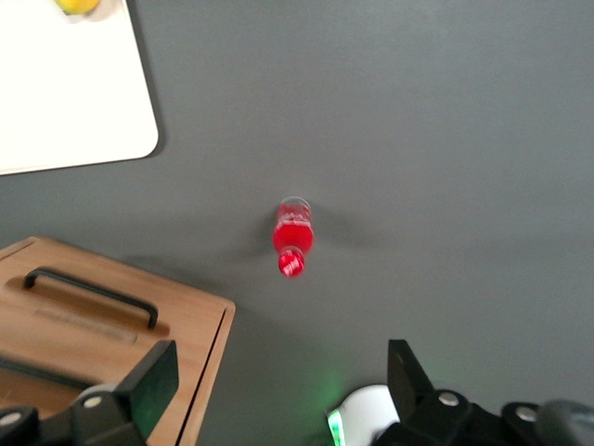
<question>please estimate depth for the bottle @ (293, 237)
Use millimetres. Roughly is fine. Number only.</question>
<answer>437</answer>
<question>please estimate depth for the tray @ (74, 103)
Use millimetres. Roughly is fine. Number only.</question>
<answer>479</answer>
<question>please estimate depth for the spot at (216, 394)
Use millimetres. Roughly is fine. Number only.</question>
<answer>649</answer>
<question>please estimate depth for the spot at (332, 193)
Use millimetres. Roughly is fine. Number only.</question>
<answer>532</answer>
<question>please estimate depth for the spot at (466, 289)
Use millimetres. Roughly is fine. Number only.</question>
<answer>591</answer>
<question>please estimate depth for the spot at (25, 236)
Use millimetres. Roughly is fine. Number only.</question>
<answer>541</answer>
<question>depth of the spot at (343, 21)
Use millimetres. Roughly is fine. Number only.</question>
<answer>457</answer>
